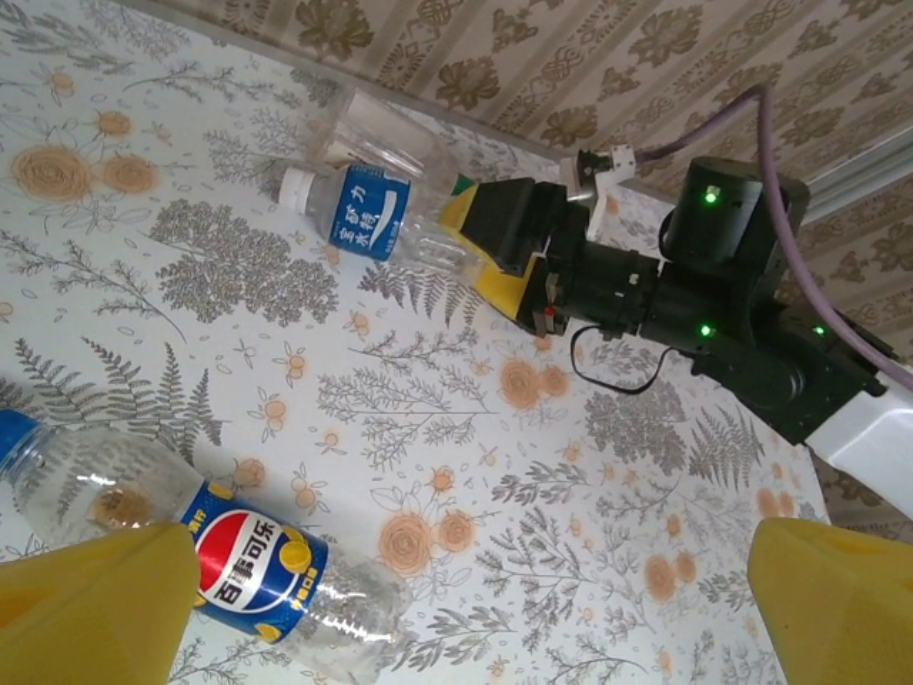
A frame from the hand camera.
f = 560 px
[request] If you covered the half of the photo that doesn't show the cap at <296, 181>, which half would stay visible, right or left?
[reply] left
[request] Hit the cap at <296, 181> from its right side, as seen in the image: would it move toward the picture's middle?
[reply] no
